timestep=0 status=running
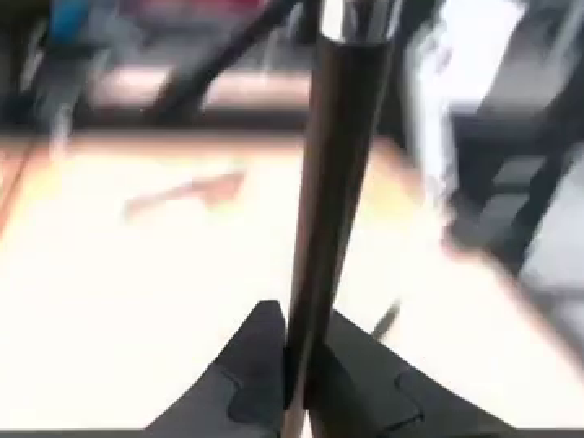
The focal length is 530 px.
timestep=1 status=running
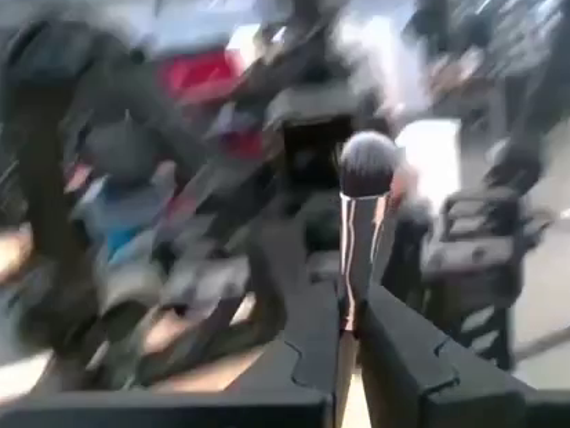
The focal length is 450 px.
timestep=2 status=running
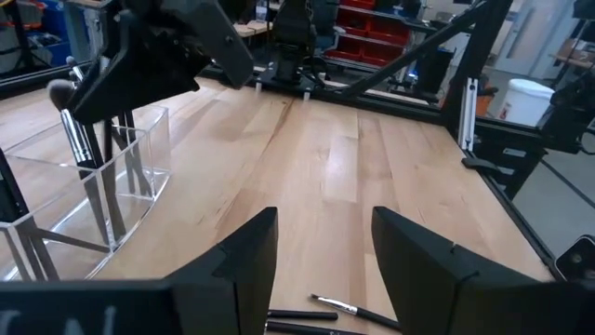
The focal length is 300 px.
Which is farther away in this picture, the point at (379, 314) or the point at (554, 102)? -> The point at (554, 102), it's more distant.
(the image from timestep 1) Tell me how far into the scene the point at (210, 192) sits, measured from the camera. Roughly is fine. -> About 12 inches from the camera.
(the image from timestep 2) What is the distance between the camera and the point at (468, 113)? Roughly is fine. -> Close to 23 inches.
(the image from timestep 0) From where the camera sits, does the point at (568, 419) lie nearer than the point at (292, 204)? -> Yes
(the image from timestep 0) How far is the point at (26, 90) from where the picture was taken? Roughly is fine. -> It's roughly 18 inches from the lens.
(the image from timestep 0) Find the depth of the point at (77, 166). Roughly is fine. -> The camera is 16 inches from the point at (77, 166).
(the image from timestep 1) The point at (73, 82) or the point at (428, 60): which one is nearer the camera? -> It looks like the point at (73, 82) is nearer.
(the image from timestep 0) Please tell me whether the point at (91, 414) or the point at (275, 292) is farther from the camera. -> It's the point at (275, 292).
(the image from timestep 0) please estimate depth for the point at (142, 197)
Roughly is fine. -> The depth is 15 inches.
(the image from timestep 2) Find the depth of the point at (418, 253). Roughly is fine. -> The point at (418, 253) sits about 3 inches away.
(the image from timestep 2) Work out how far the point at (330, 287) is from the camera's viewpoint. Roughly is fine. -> It's roughly 10 inches from the lens.
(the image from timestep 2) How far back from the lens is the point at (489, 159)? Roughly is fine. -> Close to 26 inches.
